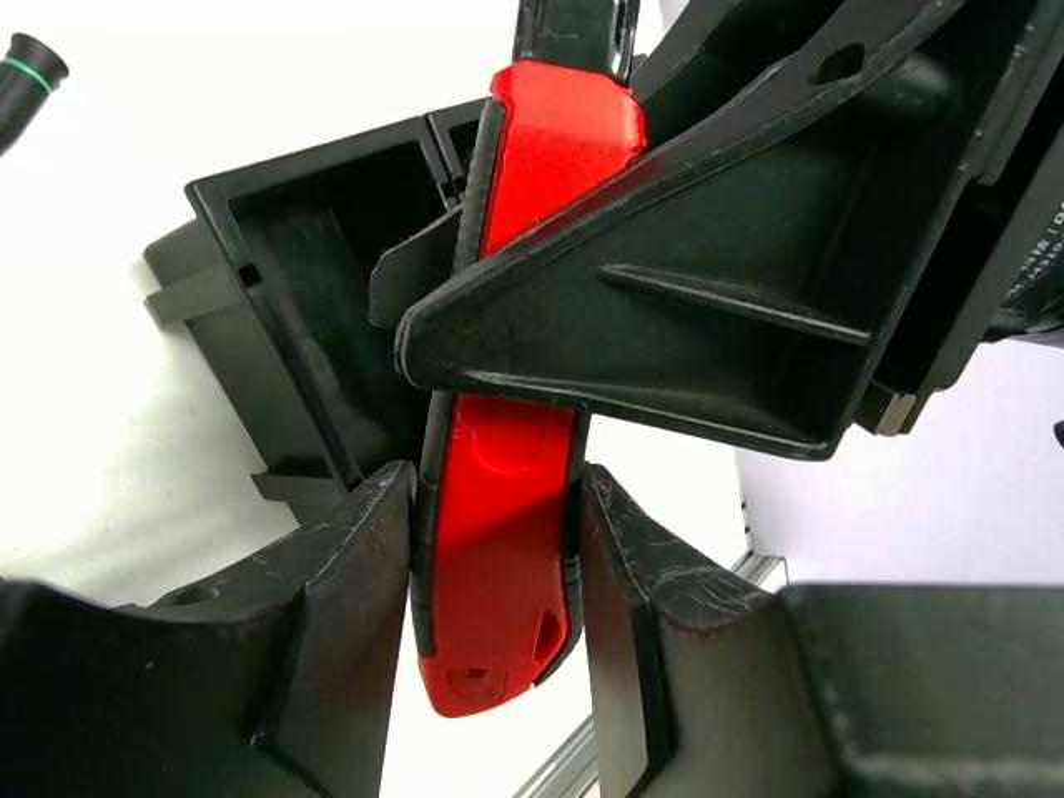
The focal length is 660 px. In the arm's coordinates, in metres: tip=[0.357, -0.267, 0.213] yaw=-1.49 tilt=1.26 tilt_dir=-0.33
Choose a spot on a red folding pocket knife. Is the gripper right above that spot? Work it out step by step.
Red folding pocket knife: pixel (499, 549)
Where the gripper would land: (151, 497)
Offset right in the image ≈ -0.008 m (measured in the arm's xy plane; from this camera angle, the point appears right of the landing spot)
Offset up in the image ≈ -0.015 m
Image right, in the arm's axes = (cos(yaw), sin(yaw)) = (cos(-1.49), sin(-1.49)) = (0.081, -0.997)
Image up, in the arm's axes = (-sin(yaw), cos(yaw)) = (0.997, 0.081)
Move = offset right × image right + offset up × image up = -0.008 × (0.081, -0.997) + (-0.015) × (0.997, 0.081) = (-0.016, 0.007) m
New position = tip + move = (0.357, -0.267) + (-0.016, 0.007) = (0.341, -0.260) m
Length of the move = √((-0.016)² + 0.007²) = 0.017 m
Lined up (within 0.02 m)? 0.017 < 0.02, so yes
